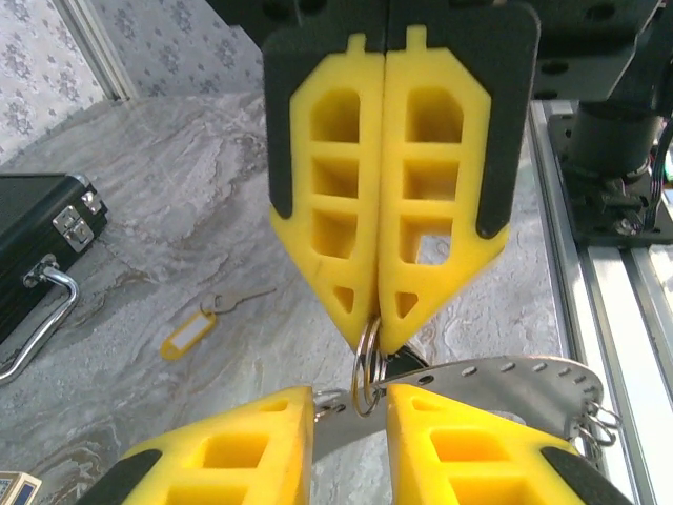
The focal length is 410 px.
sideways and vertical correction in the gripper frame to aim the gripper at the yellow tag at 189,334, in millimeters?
It's 121 mm to the left and 122 mm down.
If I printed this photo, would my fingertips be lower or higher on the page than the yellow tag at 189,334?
In the photo, the fingertips appear lower than the yellow tag at 189,334.
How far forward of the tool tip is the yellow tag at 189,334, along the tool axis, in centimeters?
Estimated 19.0 cm.
